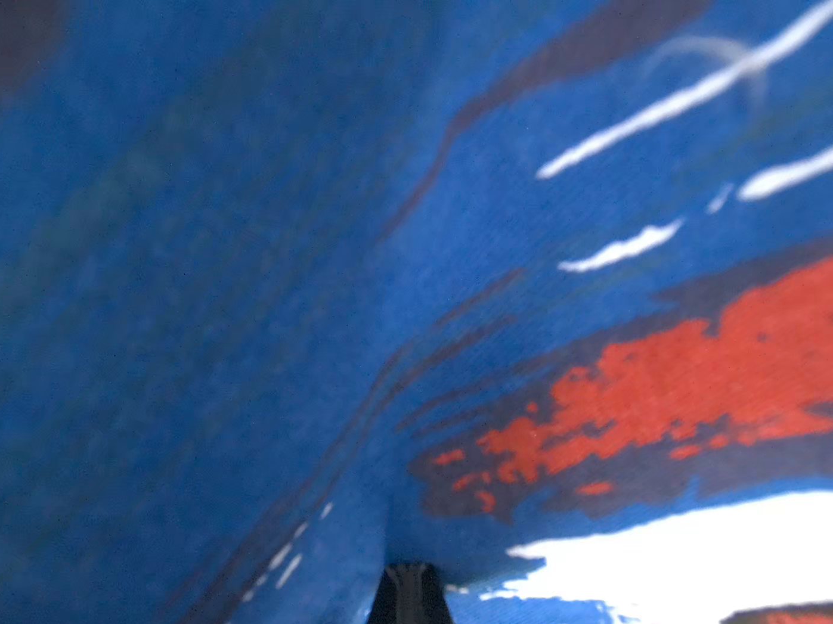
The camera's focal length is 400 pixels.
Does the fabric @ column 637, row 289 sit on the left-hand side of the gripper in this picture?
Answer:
No.
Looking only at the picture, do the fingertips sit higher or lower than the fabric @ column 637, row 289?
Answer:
Lower.
